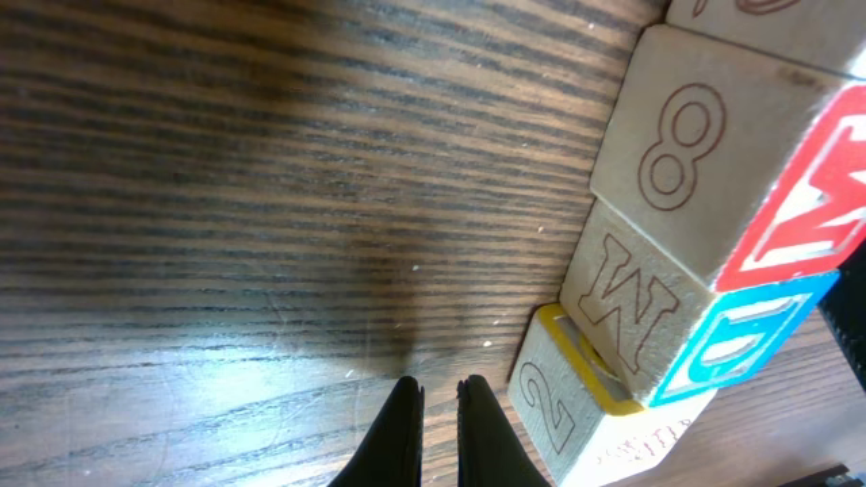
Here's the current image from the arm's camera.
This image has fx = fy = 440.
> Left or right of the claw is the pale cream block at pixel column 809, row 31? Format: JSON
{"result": "right"}
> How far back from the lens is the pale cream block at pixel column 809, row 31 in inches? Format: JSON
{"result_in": 1.9}
